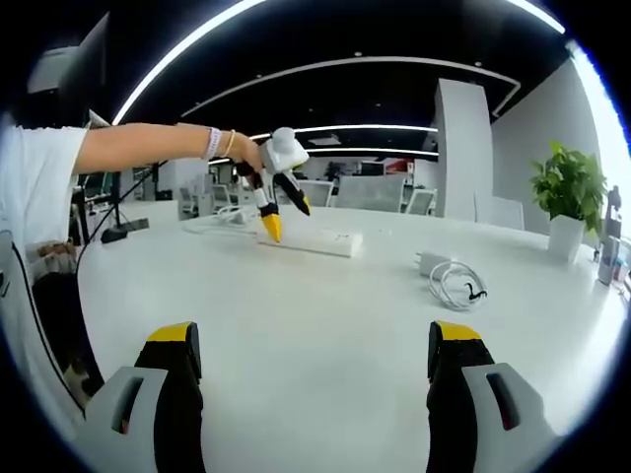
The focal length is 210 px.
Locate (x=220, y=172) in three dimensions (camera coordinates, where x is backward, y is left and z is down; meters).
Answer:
(-4.731, 2.376, -1.580)

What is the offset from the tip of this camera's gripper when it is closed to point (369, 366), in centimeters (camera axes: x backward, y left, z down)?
(0.6, -2.7, 3.6)

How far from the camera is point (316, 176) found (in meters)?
5.259

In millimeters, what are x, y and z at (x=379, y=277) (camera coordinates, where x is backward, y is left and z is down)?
(-270, -88, 57)

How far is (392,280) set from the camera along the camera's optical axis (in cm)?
25.9

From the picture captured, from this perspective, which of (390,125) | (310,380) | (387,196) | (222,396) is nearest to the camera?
(222,396)

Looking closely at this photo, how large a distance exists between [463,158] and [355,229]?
2628 millimetres

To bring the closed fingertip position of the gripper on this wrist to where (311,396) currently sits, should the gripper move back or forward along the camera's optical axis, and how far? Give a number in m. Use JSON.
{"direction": "back", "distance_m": 0.030}

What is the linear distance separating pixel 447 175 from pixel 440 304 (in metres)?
2.790

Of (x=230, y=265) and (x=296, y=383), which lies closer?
(x=296, y=383)

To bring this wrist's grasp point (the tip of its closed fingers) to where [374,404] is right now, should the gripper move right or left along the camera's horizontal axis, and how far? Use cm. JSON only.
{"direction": "right", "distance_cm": 2.4}

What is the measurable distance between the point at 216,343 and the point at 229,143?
322 millimetres

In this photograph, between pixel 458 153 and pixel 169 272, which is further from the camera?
pixel 458 153

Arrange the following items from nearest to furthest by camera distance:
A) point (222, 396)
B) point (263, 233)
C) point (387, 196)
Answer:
point (222, 396) → point (263, 233) → point (387, 196)

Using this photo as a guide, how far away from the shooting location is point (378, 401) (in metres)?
0.090

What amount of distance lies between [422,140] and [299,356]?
17.492ft

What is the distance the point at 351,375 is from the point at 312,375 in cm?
2.6

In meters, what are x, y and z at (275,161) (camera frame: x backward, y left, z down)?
(-0.348, 0.069, -0.131)

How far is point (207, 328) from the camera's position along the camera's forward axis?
0.151 m

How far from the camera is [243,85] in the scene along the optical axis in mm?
2621

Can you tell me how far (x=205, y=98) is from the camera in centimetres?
288.9

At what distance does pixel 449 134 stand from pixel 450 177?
0.606 m

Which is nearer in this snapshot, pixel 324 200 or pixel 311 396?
pixel 311 396

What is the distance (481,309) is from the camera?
169 mm

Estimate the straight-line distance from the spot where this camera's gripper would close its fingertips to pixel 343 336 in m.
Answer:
0.041

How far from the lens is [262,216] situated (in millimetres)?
356

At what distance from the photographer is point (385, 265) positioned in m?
0.313
